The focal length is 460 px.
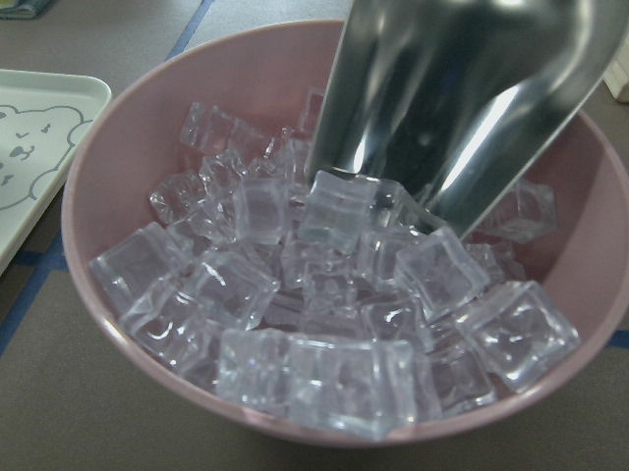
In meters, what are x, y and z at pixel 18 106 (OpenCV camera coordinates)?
(-0.221, -0.098, 0.339)

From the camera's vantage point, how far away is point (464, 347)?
138mm

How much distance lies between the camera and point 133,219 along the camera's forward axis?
19.2 centimetres

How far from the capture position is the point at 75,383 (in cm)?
21.3

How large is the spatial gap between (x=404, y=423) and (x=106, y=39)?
41.5 centimetres

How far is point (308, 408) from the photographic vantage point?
0.12m

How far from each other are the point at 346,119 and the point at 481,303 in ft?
0.32

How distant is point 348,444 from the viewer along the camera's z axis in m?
0.11

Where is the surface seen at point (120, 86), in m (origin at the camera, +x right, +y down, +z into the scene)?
(-0.152, -0.119, 0.357)

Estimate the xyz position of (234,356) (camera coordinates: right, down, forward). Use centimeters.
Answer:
(-2.4, 3.5, 13.4)

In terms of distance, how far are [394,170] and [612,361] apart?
0.14m

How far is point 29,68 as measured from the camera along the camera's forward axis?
0.37 metres

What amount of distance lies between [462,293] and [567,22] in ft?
0.33

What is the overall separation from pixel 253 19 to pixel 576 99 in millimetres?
338

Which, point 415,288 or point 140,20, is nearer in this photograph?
point 415,288

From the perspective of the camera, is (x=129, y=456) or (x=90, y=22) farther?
(x=90, y=22)

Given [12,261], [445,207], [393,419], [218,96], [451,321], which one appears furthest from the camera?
[12,261]

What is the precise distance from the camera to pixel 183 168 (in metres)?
0.22

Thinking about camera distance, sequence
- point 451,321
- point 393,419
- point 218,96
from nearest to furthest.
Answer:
1. point 393,419
2. point 451,321
3. point 218,96

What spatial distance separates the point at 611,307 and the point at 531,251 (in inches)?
2.53

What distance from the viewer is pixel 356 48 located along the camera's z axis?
187 millimetres

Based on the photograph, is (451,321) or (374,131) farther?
(374,131)

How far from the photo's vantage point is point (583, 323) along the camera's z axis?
0.488ft
